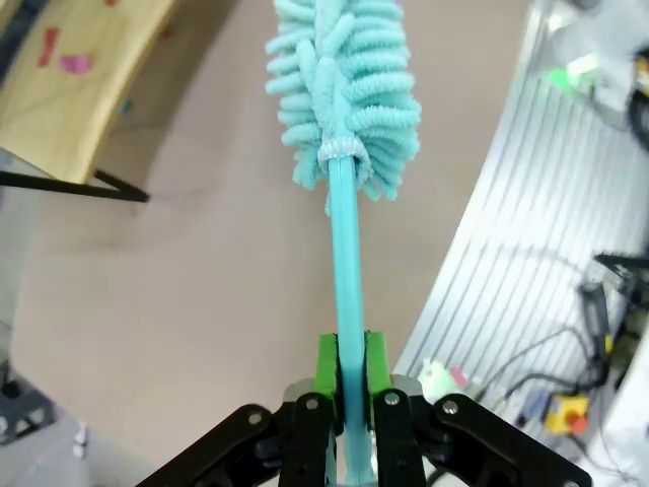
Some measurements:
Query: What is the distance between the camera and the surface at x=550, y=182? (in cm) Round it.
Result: 61
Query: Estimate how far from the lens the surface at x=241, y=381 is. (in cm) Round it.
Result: 47
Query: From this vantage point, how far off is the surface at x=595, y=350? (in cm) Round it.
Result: 61
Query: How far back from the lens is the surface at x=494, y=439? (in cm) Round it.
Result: 8
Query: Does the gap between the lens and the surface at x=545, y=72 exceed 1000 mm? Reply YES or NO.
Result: NO
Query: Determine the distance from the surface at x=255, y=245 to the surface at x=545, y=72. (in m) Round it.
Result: 0.65
